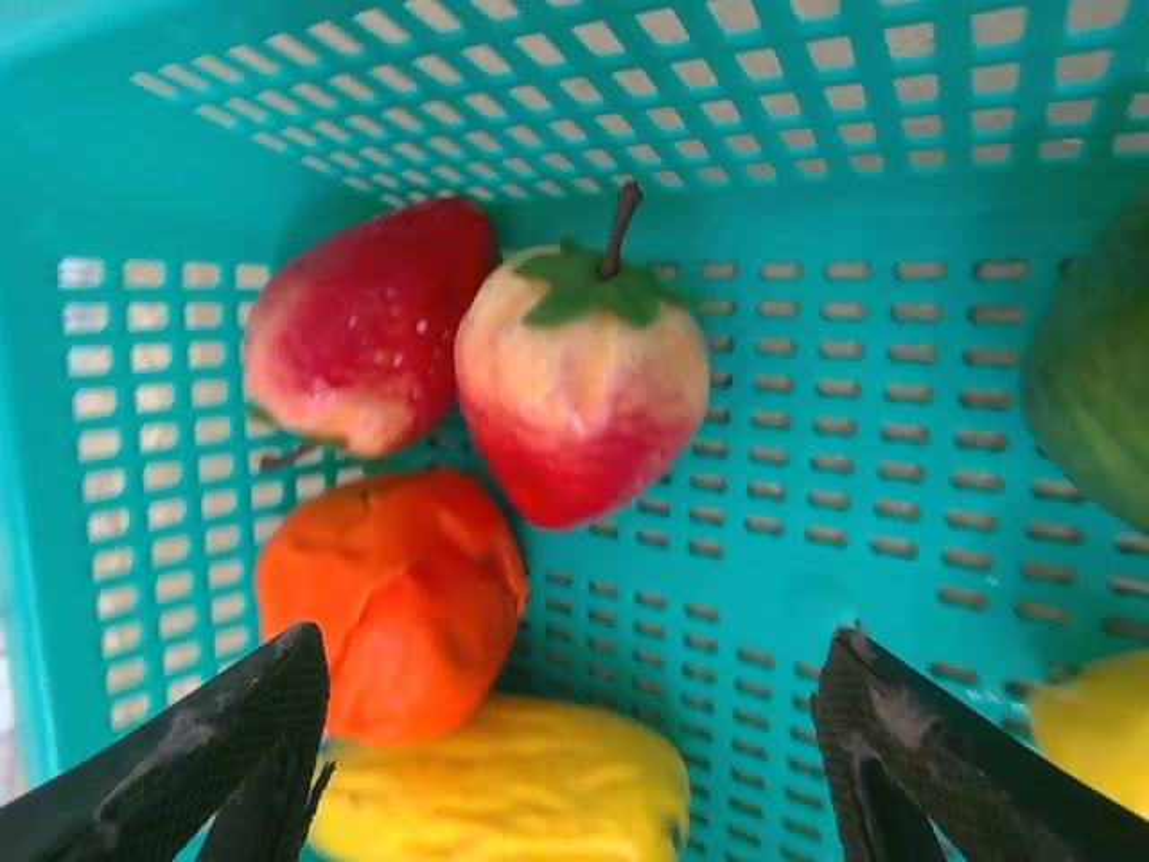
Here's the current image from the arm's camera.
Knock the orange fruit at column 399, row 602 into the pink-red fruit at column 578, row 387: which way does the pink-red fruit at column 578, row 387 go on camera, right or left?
right
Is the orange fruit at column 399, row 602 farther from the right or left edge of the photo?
right
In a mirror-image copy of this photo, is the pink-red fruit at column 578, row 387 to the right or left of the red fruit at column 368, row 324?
left
